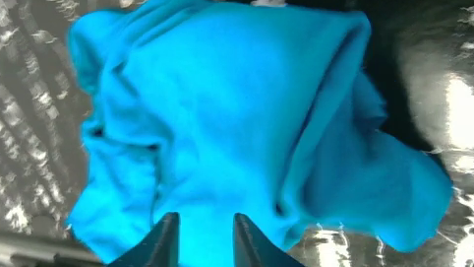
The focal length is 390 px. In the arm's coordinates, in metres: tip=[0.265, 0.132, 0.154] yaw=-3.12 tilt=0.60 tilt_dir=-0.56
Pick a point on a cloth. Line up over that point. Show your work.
Cloth: pixel (235, 108)
Where the gripper would land: (273, 146)
Offset right in the picture ≈ -0.027 m
Offset up in the picture ≈ 0.014 m
Picture right, in the arm's axes = (cos(yaw), sin(yaw)) = (cos(-3.12), sin(-3.12)) = (-1.000, -0.022)
Picture up, in the arm's axes = (-sin(yaw), cos(yaw)) = (0.022, -1.000)
Move = offset right * picture right + offset up * picture up = -0.027 * (-1.000, -0.022) + 0.014 * (0.022, -1.000) = (0.027, -0.013) m
New position = tip + move = (0.265, 0.132) + (0.027, -0.013) = (0.292, 0.119) m
Length of the move = sqrt(0.027^2 + (-0.013)^2) = 0.030 m
Lined up already (within 0.02 m)? 0.030 >= 0.02, so no
